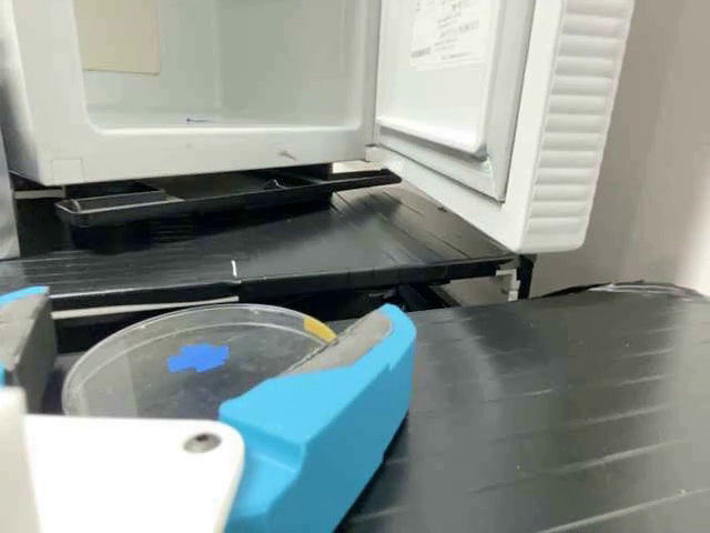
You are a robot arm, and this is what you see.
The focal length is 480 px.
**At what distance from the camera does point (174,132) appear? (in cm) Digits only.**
37.3

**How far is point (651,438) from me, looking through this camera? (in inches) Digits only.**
6.0

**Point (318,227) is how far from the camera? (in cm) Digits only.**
39.1

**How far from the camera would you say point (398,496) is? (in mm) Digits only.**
128

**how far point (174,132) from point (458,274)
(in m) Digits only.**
0.240

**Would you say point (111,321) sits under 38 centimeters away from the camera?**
Yes

